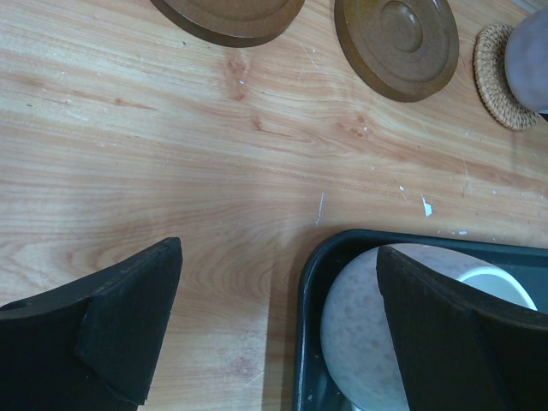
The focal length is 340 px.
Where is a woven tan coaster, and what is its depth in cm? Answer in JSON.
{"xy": [501, 103], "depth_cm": 28.9}
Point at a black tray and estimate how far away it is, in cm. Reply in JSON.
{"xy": [317, 391], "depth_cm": 19.0}
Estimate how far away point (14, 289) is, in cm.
14.8
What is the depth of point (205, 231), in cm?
18.4
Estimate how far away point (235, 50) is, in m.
0.20
